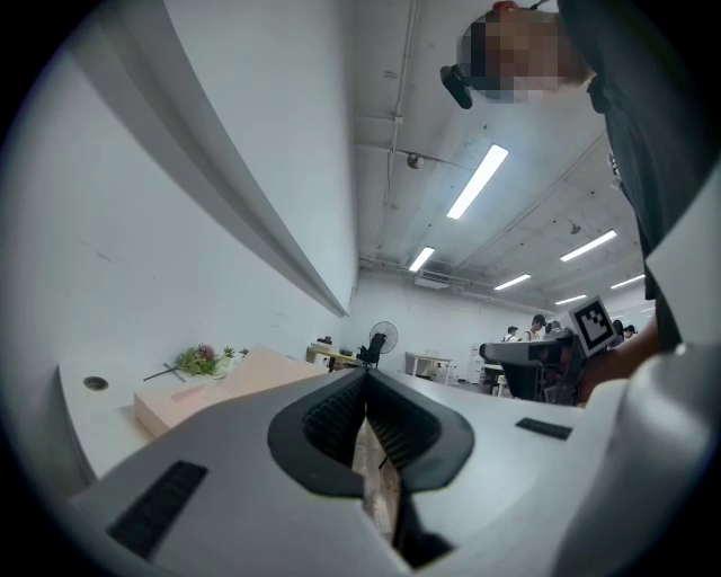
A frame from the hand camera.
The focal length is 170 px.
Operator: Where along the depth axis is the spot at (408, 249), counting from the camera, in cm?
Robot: 427.0 cm
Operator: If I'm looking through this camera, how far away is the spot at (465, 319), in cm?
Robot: 487.2 cm
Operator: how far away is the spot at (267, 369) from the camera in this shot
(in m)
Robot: 0.527 m
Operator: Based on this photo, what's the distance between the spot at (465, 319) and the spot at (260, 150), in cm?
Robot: 591.9 cm
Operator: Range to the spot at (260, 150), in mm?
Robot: 471 mm
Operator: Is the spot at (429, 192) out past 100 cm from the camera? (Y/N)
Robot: Y
